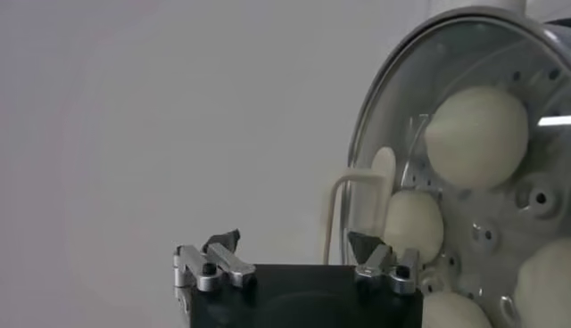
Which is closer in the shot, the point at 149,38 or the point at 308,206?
the point at 149,38

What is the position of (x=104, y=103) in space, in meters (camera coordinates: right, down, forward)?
(-0.319, -0.108, 0.510)

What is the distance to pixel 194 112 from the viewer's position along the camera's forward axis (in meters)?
0.534

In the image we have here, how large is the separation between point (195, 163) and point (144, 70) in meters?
0.185

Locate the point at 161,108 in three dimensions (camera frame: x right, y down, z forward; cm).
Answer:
(-22.4, -10.2, 52.4)

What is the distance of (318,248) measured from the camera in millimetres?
616

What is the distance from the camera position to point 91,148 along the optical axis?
51.5cm

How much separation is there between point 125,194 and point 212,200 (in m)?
0.158

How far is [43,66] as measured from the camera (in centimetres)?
49.0

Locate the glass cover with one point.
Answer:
[379, 98]

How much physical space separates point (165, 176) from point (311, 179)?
0.281 metres

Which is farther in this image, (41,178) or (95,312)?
(95,312)

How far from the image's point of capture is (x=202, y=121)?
21.19 inches

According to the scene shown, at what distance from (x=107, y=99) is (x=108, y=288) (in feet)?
1.185

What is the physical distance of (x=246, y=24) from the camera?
52.8 cm

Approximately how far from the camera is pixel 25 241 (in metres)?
0.526

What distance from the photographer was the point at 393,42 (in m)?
0.569

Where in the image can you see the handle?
(378, 181)
